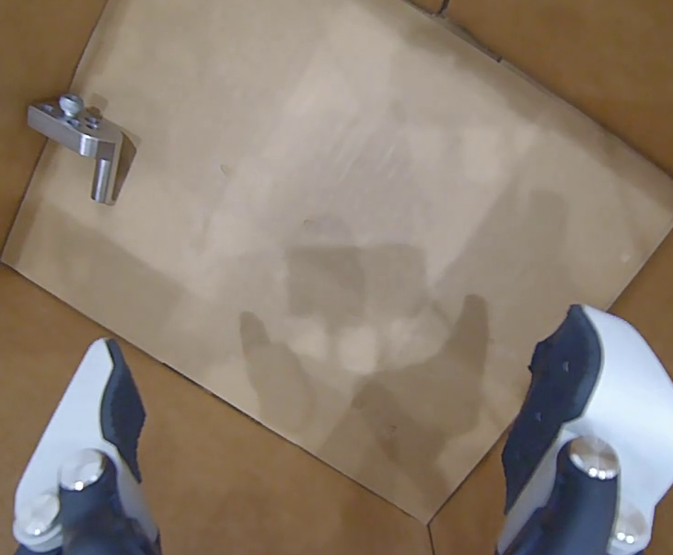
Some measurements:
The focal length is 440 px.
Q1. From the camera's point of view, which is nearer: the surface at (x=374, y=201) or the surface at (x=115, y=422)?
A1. the surface at (x=115, y=422)

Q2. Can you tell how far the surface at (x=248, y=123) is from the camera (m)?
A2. 0.224 meters

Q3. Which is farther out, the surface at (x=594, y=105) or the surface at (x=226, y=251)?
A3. the surface at (x=226, y=251)

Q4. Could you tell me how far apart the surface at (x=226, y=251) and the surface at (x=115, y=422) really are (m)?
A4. 0.146 meters

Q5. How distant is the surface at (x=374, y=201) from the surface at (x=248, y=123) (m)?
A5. 0.073 meters

